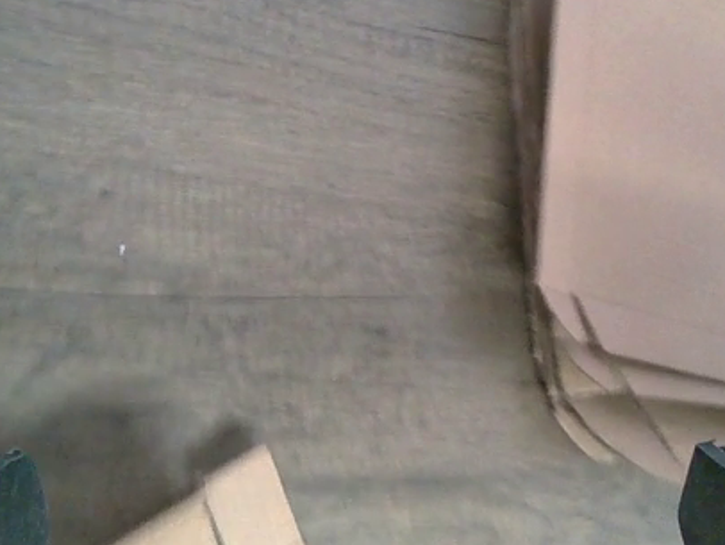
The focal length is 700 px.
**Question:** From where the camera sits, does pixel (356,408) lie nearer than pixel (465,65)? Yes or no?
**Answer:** Yes

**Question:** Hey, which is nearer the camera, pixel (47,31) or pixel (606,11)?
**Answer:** pixel (47,31)

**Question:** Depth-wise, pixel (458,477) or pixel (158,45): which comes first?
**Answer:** pixel (158,45)

